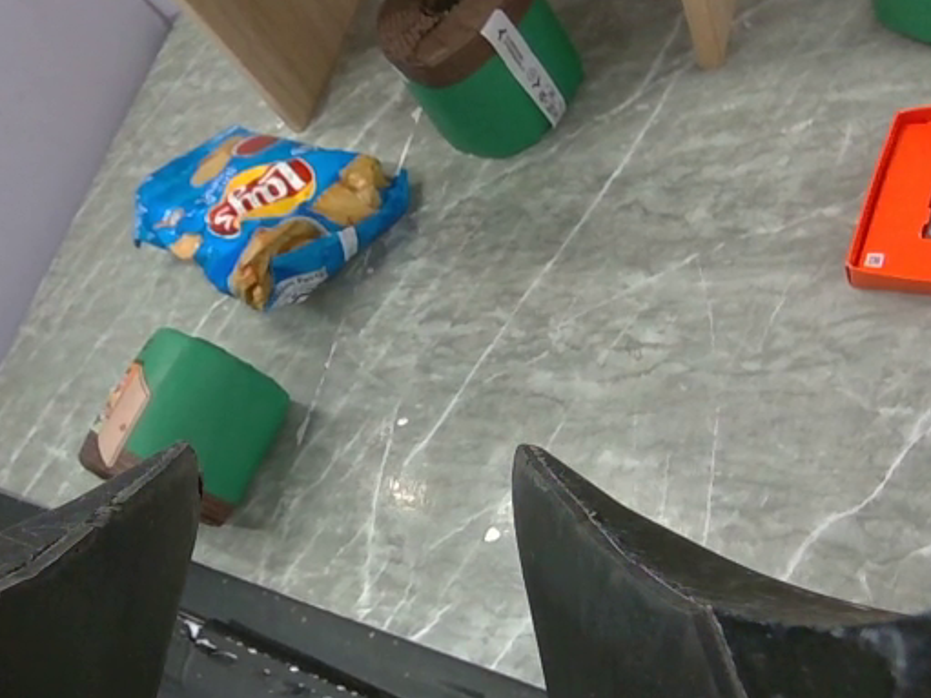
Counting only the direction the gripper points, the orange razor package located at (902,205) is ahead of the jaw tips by 0.220 m.
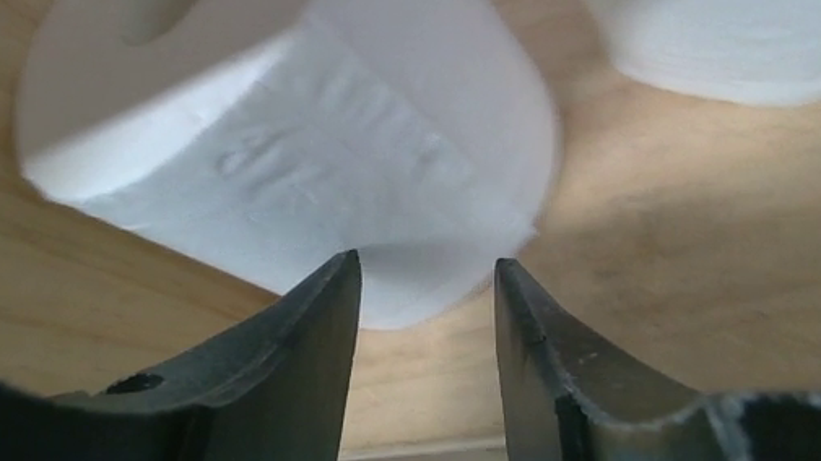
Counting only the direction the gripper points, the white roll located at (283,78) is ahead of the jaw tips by 0.006 m.
